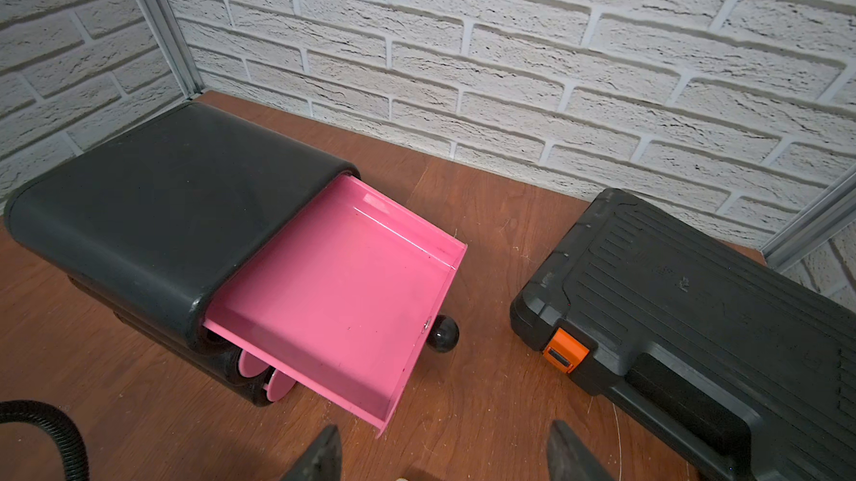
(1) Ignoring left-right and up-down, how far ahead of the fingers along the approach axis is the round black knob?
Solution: About 15.6 cm, forward only.
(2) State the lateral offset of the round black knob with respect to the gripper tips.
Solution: Maybe 0.3 cm to the left.
